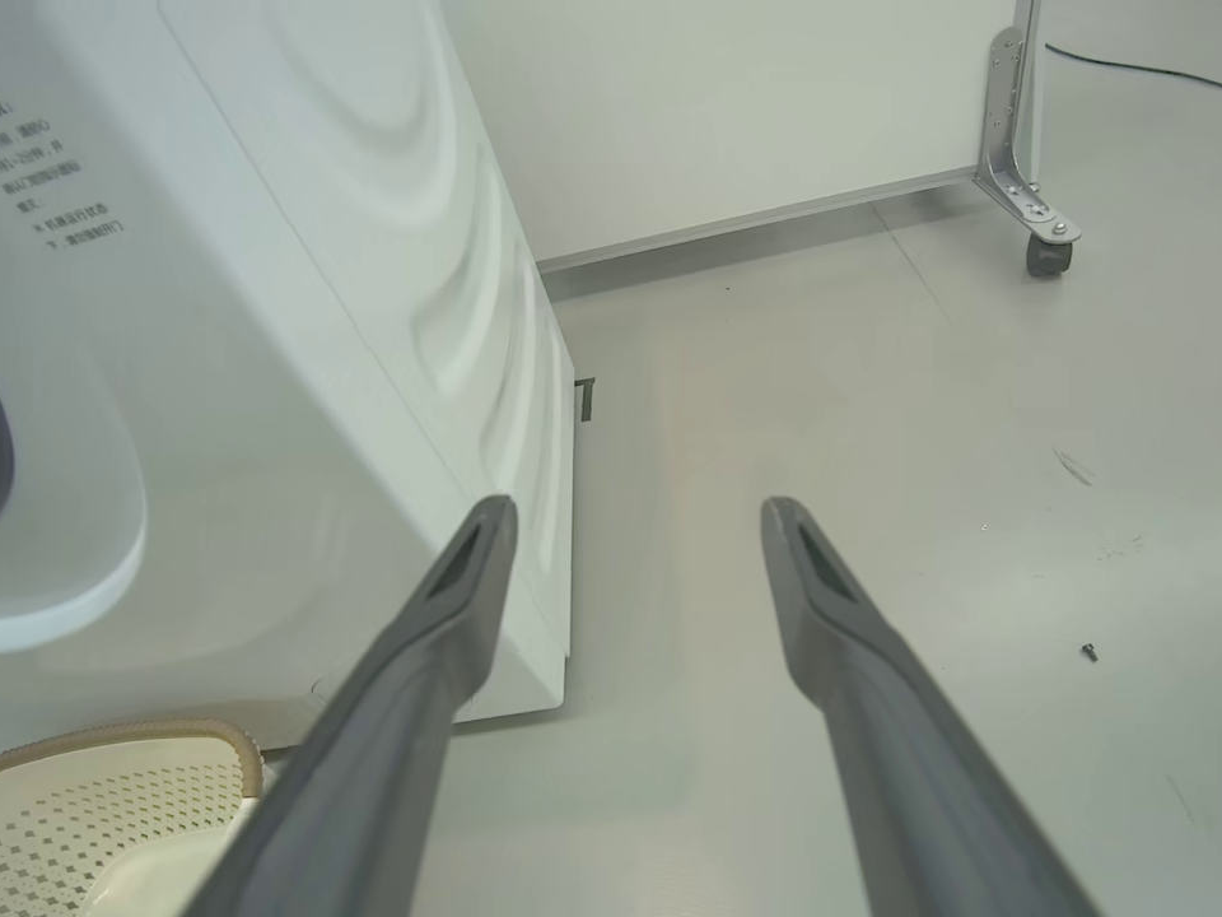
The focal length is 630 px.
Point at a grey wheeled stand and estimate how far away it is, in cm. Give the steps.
Pixel: (1001, 180)
Endpoints: (989, 55), (1045, 275)
Size in pixels = sqrt((1045 - 989)^2 + (275 - 55)^2) = 227 px
True size ≈ 25.3 cm
Distance = focal length * true size / size in pixels = 630 * 25.3 / 227 = 70.2 cm
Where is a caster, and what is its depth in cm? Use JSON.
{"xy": [1046, 256], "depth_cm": 68.1}
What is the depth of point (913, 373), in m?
0.648
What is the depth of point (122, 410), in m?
0.236
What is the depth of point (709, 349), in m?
0.753
